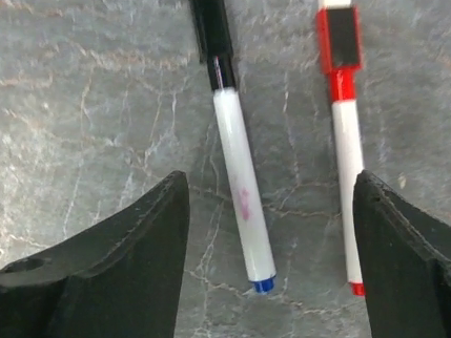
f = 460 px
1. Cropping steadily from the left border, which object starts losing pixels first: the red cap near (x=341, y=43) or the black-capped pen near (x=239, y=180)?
The black-capped pen
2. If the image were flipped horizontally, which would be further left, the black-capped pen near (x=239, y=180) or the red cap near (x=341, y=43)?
The red cap
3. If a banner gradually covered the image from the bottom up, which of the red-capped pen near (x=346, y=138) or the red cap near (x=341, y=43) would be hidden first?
The red-capped pen
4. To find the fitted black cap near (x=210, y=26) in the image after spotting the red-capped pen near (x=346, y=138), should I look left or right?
Left
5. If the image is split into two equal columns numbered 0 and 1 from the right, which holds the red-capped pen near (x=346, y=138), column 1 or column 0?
Column 0
